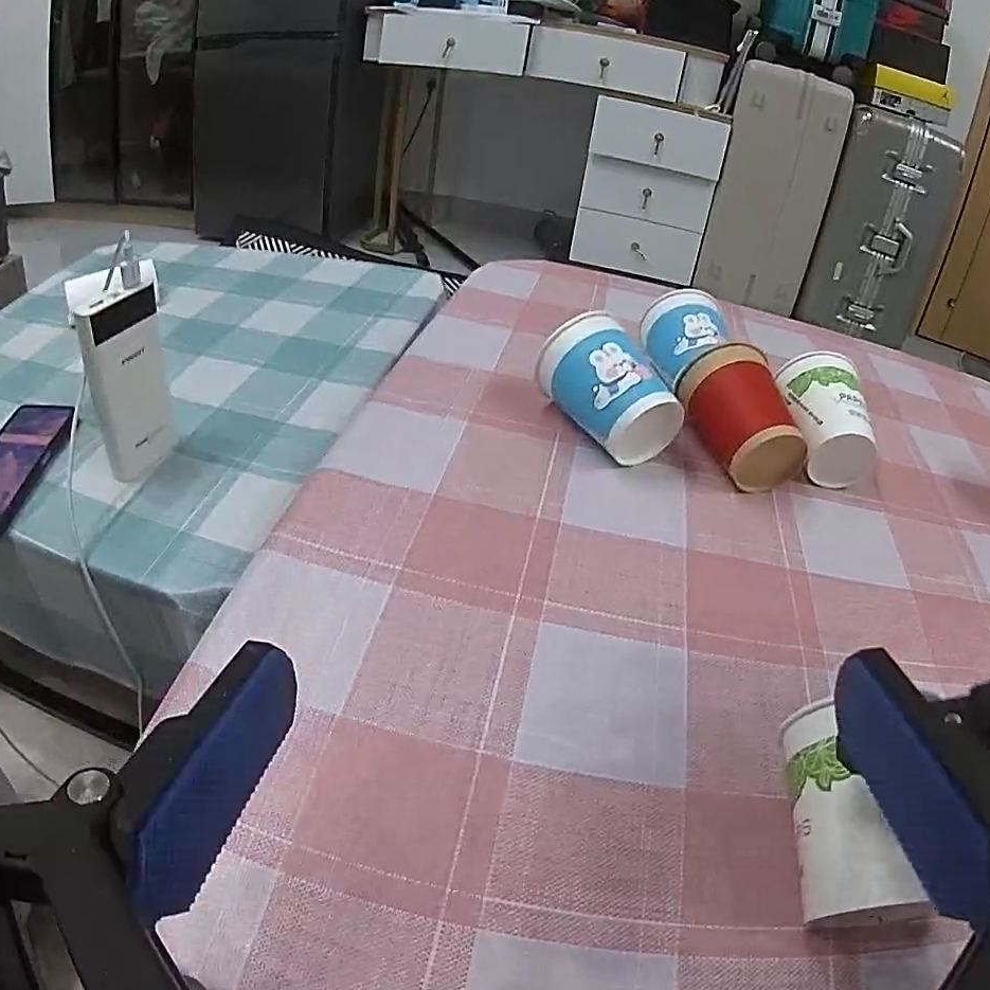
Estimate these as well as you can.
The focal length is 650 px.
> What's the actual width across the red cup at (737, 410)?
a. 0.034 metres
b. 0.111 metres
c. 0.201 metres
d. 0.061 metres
d. 0.061 metres
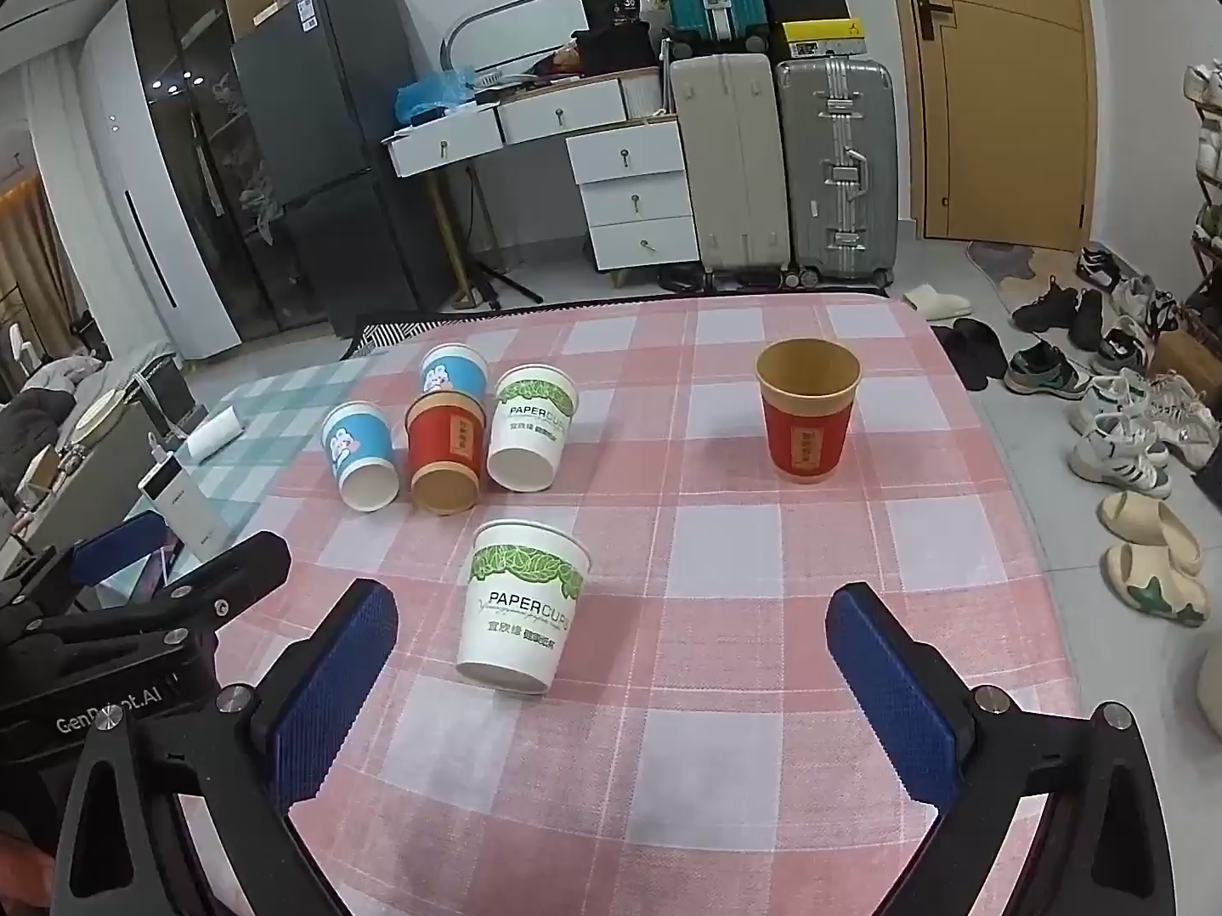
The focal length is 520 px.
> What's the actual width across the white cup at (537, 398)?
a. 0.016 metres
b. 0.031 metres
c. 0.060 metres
c. 0.060 metres
